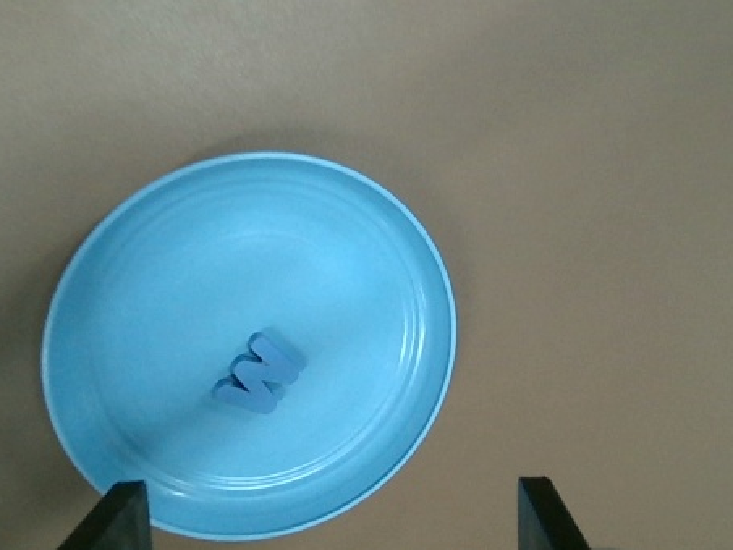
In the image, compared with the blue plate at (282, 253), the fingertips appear lower.
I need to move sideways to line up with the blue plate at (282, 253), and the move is 3.5 centimetres to the left.
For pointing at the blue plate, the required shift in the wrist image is up.
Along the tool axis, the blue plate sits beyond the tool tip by 15.6 centimetres.
